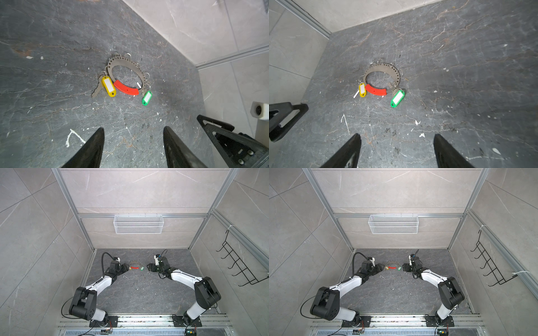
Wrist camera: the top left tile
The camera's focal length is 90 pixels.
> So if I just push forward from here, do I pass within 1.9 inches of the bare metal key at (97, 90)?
No.
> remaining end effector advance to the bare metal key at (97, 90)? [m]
About 0.111 meters along the axis.
